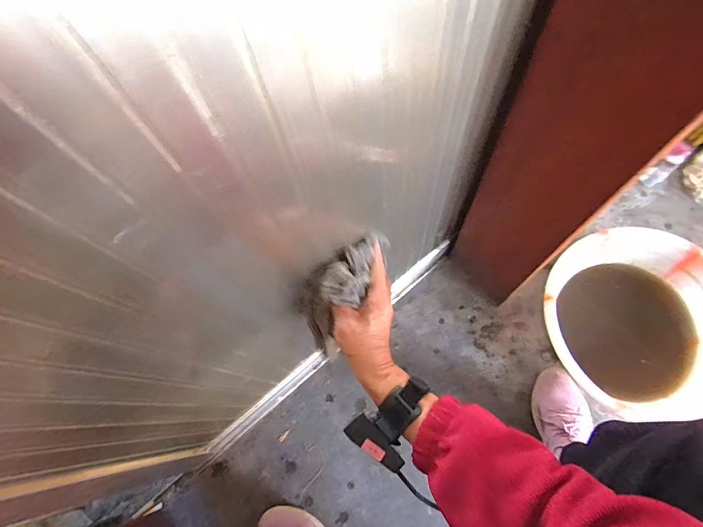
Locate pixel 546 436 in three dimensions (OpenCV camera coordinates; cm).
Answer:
(33.4, 29.5, 66.3)

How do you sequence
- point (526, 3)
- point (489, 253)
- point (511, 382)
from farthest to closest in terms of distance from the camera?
point (511, 382), point (489, 253), point (526, 3)

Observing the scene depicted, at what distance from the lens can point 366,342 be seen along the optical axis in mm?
418

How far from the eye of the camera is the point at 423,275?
0.830 m

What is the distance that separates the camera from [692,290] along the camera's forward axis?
728 millimetres

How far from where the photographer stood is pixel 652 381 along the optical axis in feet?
2.632

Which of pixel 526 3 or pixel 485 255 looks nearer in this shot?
pixel 526 3

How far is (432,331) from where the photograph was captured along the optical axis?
0.802 m

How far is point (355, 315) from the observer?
43.8cm

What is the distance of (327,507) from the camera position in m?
0.700

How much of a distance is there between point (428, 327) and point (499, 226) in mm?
272

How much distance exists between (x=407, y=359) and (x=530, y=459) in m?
0.453

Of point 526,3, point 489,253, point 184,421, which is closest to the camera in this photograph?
point 526,3

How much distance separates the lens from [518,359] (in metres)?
0.766

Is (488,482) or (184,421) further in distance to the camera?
(184,421)

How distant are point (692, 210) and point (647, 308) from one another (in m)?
0.252

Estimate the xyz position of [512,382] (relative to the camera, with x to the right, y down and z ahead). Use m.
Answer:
(0.311, 0.229, 0.749)

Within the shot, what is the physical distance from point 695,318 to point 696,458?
505 mm

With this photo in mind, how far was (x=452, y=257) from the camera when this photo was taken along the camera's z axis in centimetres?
82.7

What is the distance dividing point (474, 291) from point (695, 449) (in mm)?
473

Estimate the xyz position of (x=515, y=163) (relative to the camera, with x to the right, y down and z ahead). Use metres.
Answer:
(0.207, -0.126, 0.493)

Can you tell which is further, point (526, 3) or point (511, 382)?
point (511, 382)

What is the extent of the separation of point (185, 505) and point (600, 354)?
894mm
